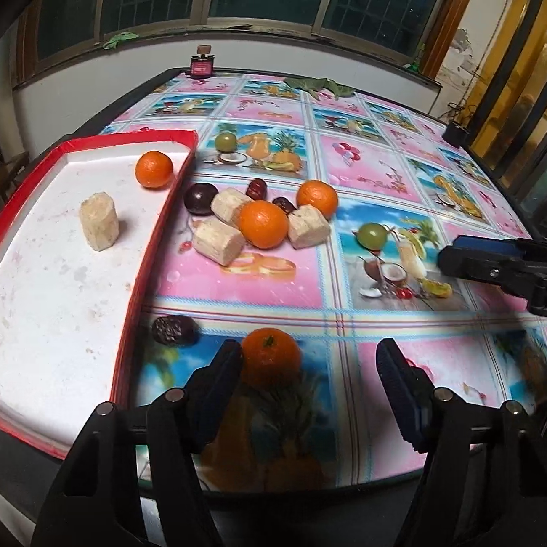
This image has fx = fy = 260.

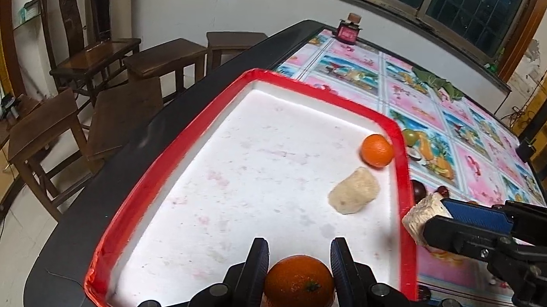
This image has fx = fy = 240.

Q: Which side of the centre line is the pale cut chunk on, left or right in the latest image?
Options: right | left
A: right
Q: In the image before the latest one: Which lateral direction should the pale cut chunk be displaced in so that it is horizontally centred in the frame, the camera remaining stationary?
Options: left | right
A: right
